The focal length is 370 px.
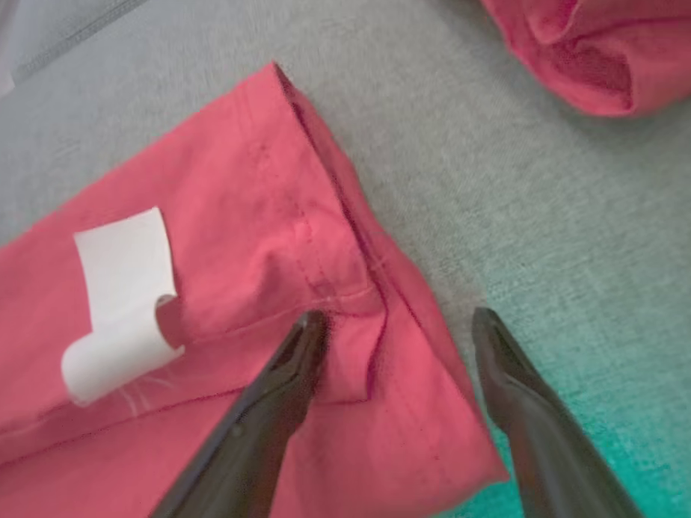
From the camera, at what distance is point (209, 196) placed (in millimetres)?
116

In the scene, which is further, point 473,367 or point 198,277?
point 198,277

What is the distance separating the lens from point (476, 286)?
0.096 meters

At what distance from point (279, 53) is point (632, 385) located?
6.81 inches

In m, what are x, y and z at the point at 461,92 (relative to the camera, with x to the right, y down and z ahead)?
(0.039, -0.055, 0.122)

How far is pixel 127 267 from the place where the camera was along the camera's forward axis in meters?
0.117

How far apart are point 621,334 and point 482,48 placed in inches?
4.12

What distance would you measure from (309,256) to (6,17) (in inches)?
25.20

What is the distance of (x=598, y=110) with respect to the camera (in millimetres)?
89

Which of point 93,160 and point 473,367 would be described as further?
point 93,160

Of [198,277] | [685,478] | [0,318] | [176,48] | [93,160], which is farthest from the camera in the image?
[176,48]

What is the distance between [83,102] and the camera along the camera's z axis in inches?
8.19

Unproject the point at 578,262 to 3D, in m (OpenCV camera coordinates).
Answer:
(0.061, 0.001, 0.090)

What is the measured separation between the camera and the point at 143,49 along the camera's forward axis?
213 millimetres

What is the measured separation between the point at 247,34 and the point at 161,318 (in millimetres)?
141

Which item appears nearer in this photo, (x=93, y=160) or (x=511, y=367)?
(x=511, y=367)

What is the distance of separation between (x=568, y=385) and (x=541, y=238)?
39 mm

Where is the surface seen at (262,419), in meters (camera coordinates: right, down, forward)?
(-0.016, 0.032, 0.073)

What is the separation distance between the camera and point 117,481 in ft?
0.359

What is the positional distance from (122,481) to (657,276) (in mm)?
158

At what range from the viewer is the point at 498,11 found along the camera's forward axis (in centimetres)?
10.2

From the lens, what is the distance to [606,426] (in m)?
0.075

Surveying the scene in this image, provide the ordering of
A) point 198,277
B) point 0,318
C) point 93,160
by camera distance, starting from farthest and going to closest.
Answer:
point 93,160 → point 0,318 → point 198,277
